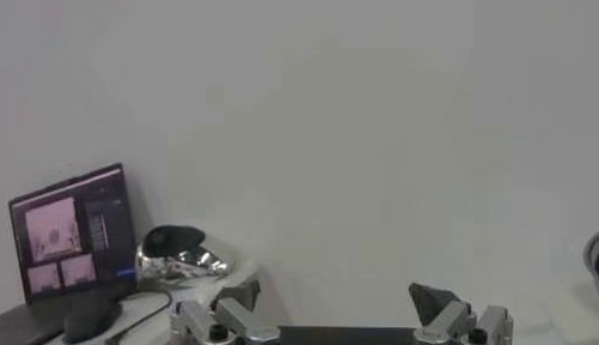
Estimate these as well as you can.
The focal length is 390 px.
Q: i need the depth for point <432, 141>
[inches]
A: Somewhere near 24.9 inches.
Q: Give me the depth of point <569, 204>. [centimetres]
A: That's 56.5 centimetres.
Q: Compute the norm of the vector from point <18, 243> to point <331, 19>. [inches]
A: Around 36.0 inches.
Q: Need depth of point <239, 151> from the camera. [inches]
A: 30.1 inches, roughly.
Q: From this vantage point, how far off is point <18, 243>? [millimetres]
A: Somewhere near 988 millimetres.
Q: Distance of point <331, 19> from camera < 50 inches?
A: yes
